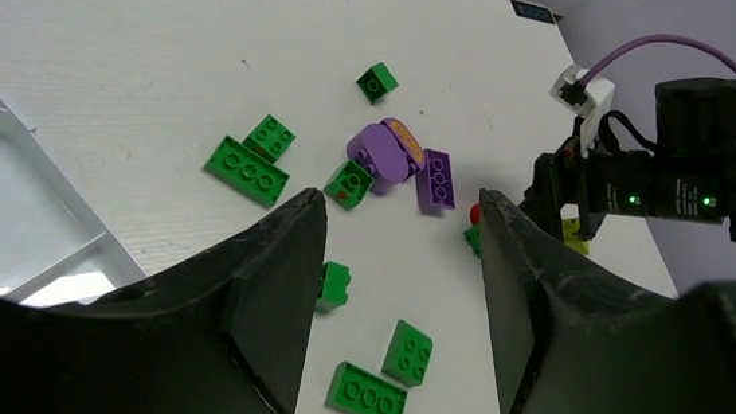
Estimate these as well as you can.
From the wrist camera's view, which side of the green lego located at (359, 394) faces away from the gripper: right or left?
left

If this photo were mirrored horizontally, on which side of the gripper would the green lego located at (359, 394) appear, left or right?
right

